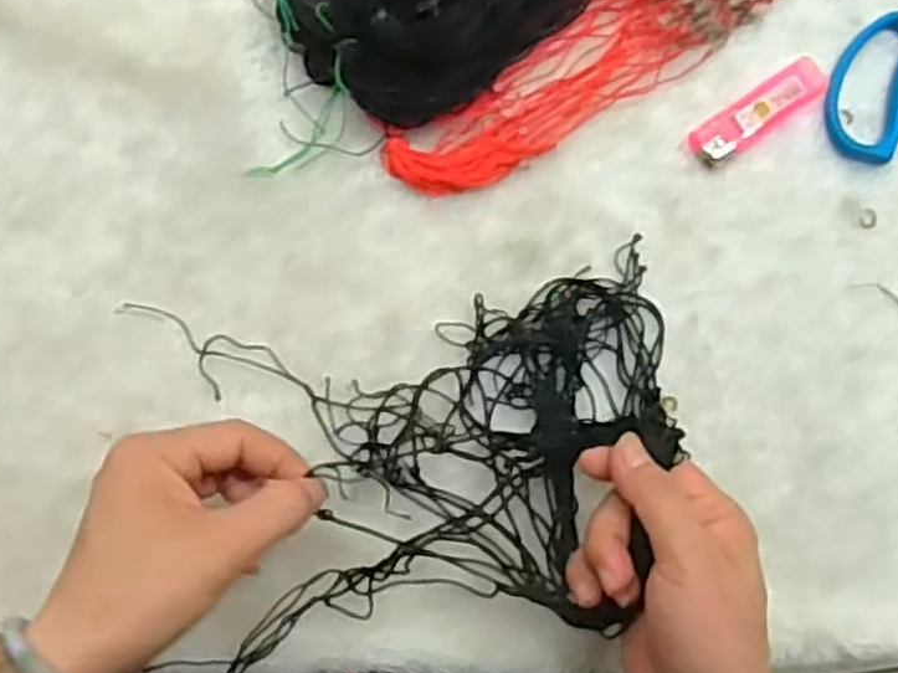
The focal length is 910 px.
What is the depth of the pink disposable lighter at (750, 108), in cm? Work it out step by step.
Endpoints: (694, 156), (822, 70)
Physical size ≈ 8.0 cm
Size in pixels = √((822 - 694)² + (156 - 70)²) = 154 px
Depth = focal length · physical size / size in pixels = 910 · 8.0 / 154 = 47.3 cm
